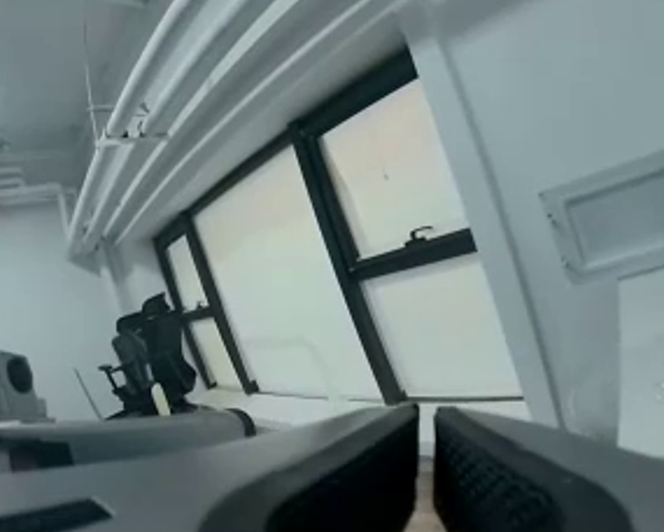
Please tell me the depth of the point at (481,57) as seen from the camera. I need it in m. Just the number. 0.92
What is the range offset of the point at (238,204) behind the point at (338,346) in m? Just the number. 0.36
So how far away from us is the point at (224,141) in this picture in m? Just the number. 1.96
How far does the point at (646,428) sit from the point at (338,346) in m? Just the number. 2.00
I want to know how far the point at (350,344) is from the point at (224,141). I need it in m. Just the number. 1.38
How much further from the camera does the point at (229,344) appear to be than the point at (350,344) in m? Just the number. 1.03
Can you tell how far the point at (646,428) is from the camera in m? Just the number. 0.25
